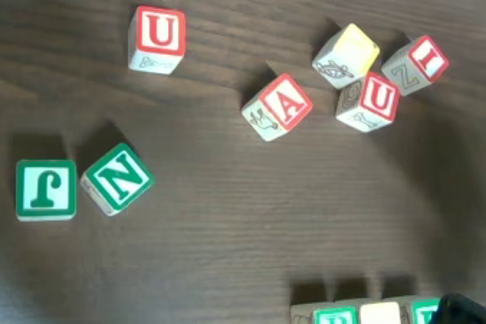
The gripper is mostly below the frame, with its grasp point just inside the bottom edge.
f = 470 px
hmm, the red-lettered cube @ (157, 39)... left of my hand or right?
Left

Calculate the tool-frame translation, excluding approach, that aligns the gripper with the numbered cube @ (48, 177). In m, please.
0.080 metres left, 0.047 metres down

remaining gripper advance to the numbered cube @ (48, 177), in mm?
146 millimetres

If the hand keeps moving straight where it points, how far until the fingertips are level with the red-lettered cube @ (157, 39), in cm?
21.5 centimetres

